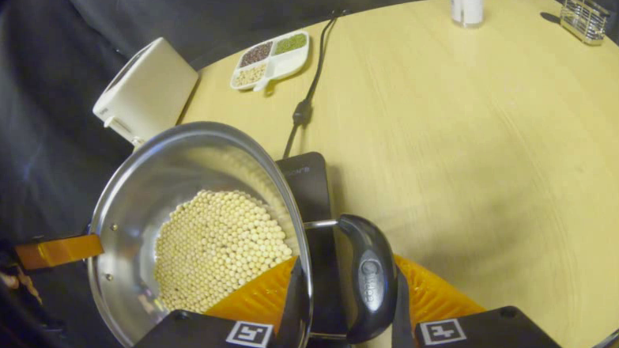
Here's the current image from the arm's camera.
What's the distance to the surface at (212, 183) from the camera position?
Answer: 25.3 centimetres
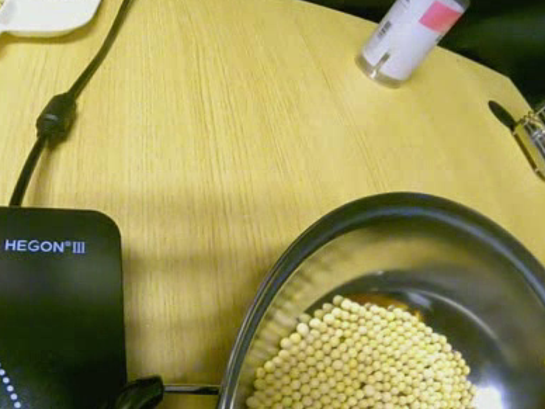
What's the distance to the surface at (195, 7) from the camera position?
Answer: 42.5 centimetres
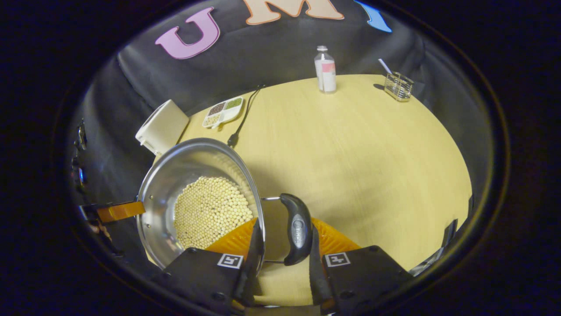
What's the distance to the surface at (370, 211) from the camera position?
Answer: 19.7 centimetres
